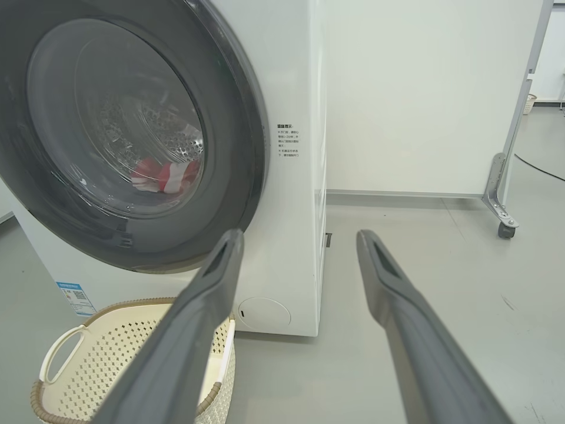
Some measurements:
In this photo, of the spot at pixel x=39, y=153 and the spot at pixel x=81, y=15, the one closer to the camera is the spot at pixel x=81, y=15.
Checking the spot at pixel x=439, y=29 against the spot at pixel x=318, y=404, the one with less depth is the spot at pixel x=318, y=404.
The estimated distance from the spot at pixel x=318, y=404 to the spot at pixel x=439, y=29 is 36.8 inches.
